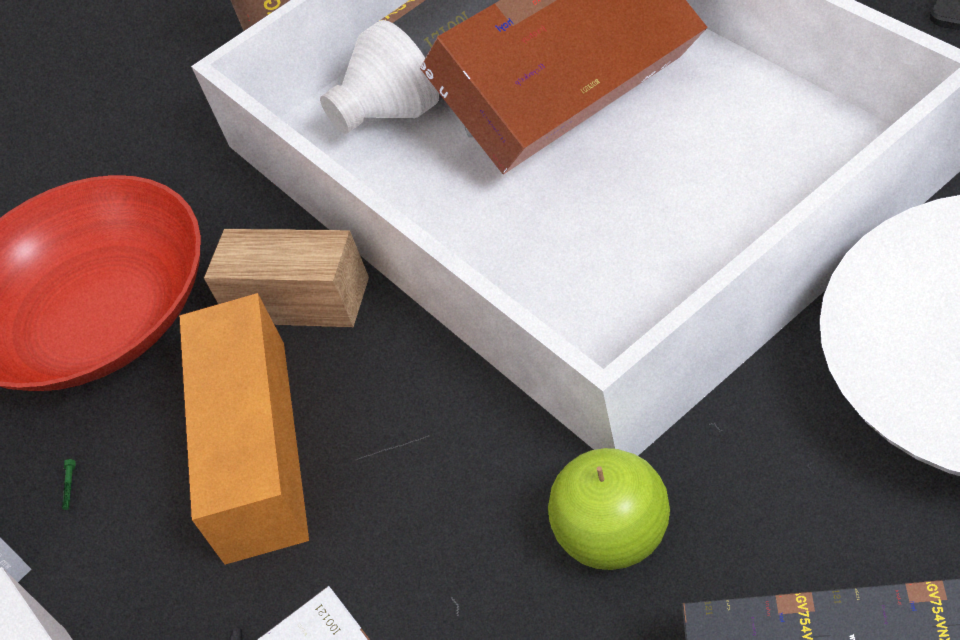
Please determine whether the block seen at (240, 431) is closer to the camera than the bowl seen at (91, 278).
yes
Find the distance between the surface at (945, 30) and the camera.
851 millimeters
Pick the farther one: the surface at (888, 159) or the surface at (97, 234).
the surface at (97, 234)
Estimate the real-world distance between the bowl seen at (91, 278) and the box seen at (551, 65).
336 millimeters
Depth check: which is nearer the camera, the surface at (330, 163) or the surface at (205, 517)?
the surface at (205, 517)
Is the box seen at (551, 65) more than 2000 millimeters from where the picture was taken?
no
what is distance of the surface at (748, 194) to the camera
791 millimeters
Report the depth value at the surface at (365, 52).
854 millimeters
